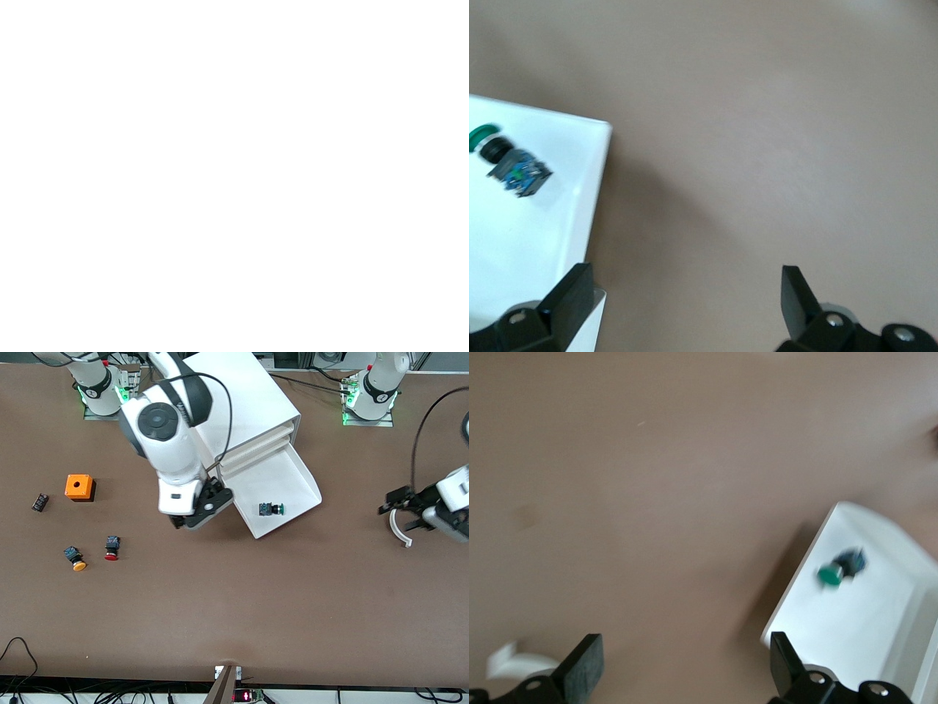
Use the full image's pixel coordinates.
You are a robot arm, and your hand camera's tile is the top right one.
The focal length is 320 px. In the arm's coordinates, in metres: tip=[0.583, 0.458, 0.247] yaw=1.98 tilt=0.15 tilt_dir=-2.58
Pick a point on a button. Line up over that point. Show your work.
Button: pixel (505, 163)
Where the gripper would land: (705, 209)
Offset right in the picture ≈ -0.192 m
Offset up in the picture ≈ 0.059 m
Picture right, in the arm's axes = (cos(yaw), sin(yaw)) = (cos(1.98), sin(1.98)) = (-0.398, 0.917)
Picture up, in the arm's axes = (-sin(yaw), cos(yaw)) = (-0.917, -0.398)
Move = offset right · picture right + offset up · picture up = -0.192 · (-0.398, 0.917) + 0.059 · (-0.917, -0.398) = (0.022, -0.200) m
Goal = tip + move = (0.583, 0.458) + (0.022, -0.200) = (0.605, 0.258) m
Distance to move = √(0.022² + (-0.200)²) = 0.201 m
Lined up before moving (within 0.02 m)? 0.201 ≥ 0.02, so no
